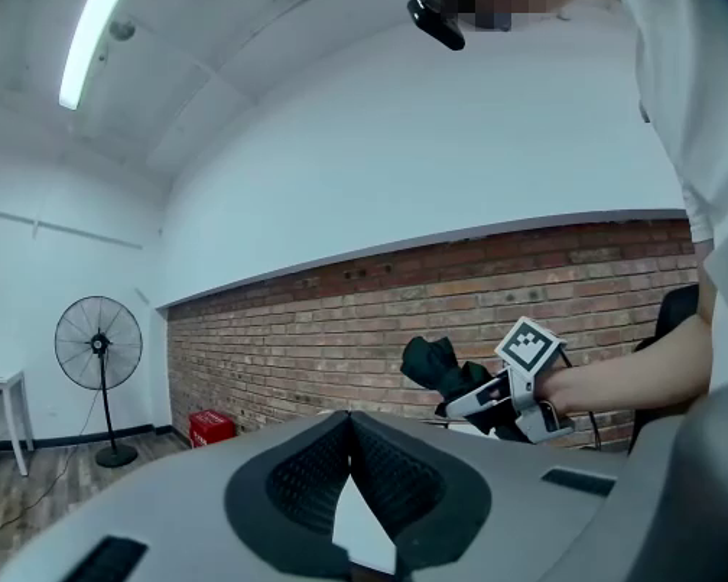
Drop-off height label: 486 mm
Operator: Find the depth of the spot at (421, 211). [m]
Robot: Looks like 0.744m.
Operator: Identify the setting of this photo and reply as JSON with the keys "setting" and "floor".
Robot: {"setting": "indoor room", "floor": "wood-look planks"}
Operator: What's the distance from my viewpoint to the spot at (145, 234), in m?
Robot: 1.739m from the camera.
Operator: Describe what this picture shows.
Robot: A wide-angle view of a room with a standing fan, a red box on the floor and a brick-and-white wall, with a person's arm on the right holding a device with a black-and-white square marker, and dark gripper jaws in the foreground.
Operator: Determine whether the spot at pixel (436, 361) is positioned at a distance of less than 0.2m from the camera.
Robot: Nope
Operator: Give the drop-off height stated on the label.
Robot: 486 mm
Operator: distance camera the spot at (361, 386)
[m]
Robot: The depth is 0.862m.
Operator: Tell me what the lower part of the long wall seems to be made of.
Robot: Reddish-brown brick
